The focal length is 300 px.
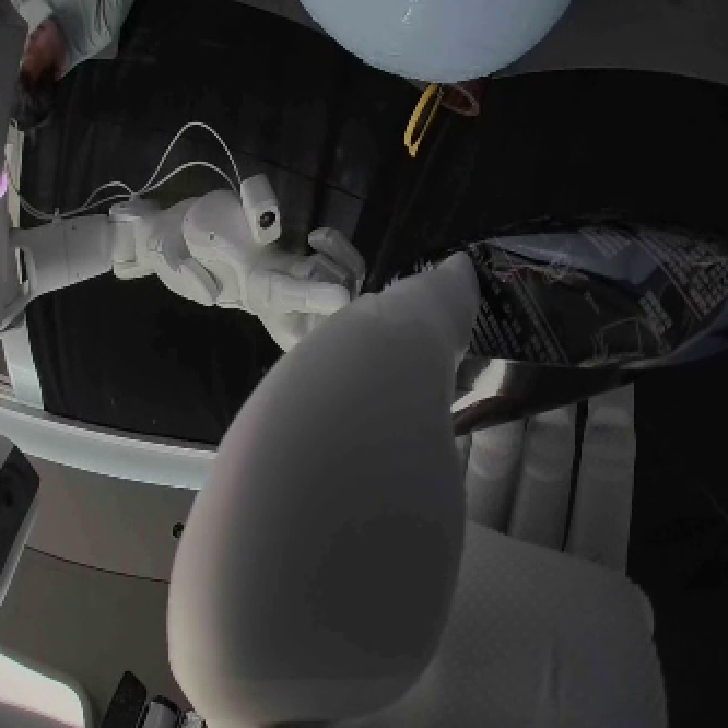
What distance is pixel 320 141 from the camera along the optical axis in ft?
3.374

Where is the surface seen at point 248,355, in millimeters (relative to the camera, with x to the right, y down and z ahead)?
(-562, -35, 1386)

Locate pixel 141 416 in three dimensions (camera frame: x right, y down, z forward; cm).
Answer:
(-123.2, 22.1, 138.0)

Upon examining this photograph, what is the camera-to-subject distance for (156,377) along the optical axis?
130.6cm

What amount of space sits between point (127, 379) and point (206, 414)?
0.451 meters

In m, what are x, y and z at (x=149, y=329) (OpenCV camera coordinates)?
(-1.004, -0.133, 1.195)

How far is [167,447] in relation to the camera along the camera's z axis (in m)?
1.424

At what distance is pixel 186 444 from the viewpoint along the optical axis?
4.850 feet

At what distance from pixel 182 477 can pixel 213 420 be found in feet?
0.969

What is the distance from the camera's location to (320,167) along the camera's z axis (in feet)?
3.538

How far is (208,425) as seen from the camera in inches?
59.43

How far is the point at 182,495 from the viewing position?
1.302 m

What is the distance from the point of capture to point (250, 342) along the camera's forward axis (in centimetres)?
135.8

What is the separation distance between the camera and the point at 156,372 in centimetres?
129.7

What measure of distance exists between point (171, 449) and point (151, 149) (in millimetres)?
1177
